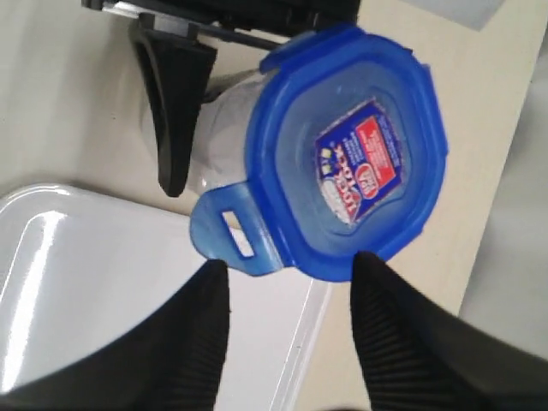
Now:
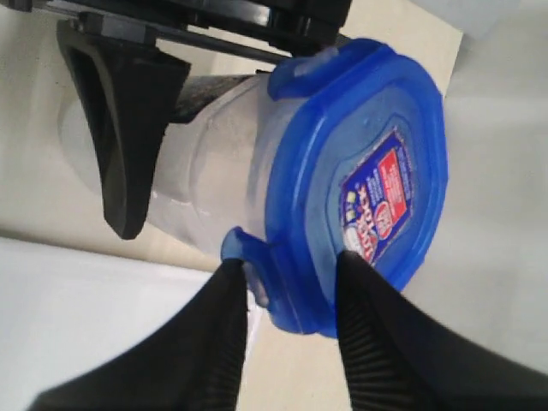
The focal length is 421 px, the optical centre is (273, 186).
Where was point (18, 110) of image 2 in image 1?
[108, 97]
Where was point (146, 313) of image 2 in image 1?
hidden
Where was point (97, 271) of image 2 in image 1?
[164, 225]
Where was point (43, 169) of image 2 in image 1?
[125, 142]
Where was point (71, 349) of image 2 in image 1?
[145, 286]
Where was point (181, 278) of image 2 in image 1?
hidden
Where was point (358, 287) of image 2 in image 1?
on the gripper
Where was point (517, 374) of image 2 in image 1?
on the gripper
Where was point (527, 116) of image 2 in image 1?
out of view
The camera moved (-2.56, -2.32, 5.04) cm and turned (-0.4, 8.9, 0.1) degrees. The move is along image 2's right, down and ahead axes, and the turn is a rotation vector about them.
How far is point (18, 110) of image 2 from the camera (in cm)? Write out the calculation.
In image 1: (108, 97)
Lens distortion: small
With the camera's turn undone = (108, 97) rotated by (0.4, -8.9, -0.1) degrees = (26, 87)
Parallax in y = 87 - 110 = -23 px
Pixels from centre = 87 - 186 = -99 px
Depth = (focal length * move down - pixels from centre * move ahead) / parallax = (421 * (-2.32) - (-99) * 5.04) / (-23) = (-976.72 - (-498.96)) / (-23) = -477.76 / (-23) = 20.8 cm
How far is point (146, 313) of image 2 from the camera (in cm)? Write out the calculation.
In image 1: hidden, so can't triangulate
Depth by eye: about 28.2 cm
